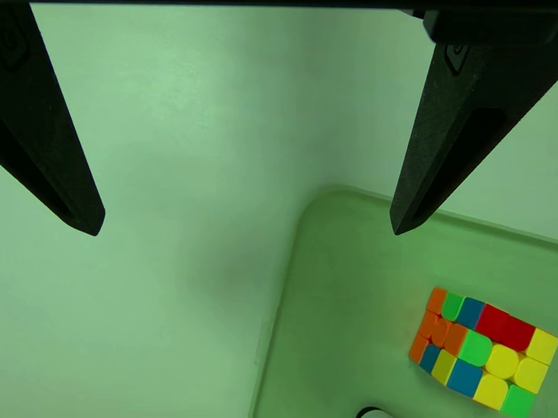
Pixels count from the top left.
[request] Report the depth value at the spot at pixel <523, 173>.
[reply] 28.8 cm.
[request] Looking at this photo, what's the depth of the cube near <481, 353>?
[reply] 22.0 cm.
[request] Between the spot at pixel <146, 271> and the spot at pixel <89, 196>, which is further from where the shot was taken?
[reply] The spot at pixel <146, 271>.
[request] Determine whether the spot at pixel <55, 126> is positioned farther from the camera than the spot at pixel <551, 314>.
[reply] No.
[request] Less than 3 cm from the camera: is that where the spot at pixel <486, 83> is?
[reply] No.
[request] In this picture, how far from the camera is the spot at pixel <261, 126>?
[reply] 27.2 cm.
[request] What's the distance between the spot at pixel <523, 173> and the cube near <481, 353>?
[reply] 14.9 cm.
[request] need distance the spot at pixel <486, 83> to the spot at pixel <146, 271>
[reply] 24.3 cm.
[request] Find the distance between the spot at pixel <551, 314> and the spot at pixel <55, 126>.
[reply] 34.1 cm.
